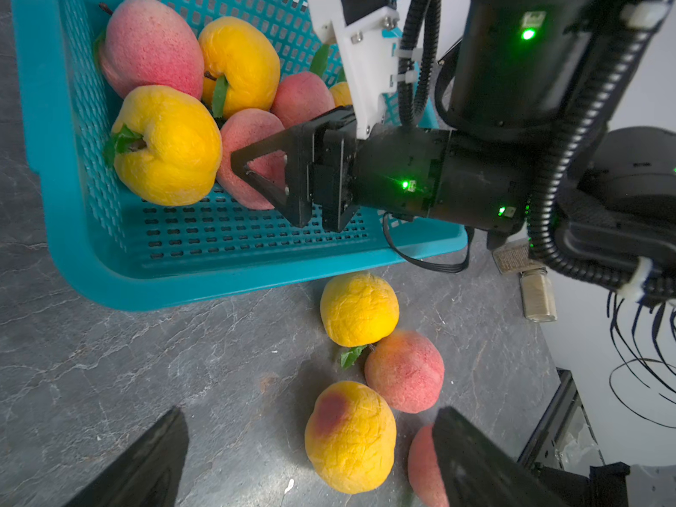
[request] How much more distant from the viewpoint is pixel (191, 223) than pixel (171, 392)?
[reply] About 3.5 centimetres
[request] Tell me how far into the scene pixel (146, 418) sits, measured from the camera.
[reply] About 19.0 centimetres
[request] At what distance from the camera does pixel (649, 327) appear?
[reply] About 60.1 centimetres
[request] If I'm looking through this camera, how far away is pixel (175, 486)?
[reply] About 8.1 centimetres
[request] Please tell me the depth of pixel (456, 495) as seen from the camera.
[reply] About 8.5 centimetres
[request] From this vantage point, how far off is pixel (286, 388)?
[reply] About 26.3 centimetres
